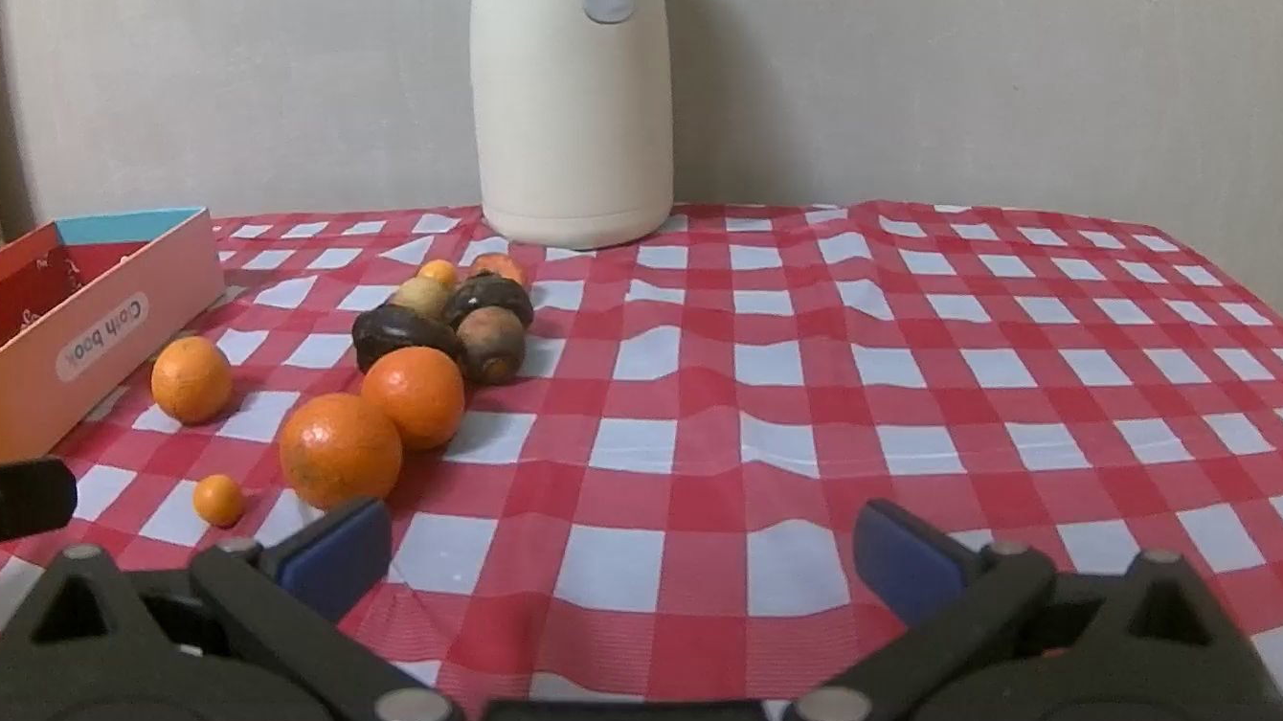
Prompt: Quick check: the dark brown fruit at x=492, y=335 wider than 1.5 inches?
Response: No

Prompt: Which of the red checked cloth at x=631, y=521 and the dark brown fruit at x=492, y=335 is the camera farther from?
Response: The dark brown fruit

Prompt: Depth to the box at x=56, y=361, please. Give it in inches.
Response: ~10.3 inches

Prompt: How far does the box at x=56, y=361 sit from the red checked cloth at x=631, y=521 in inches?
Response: ~11.0 inches

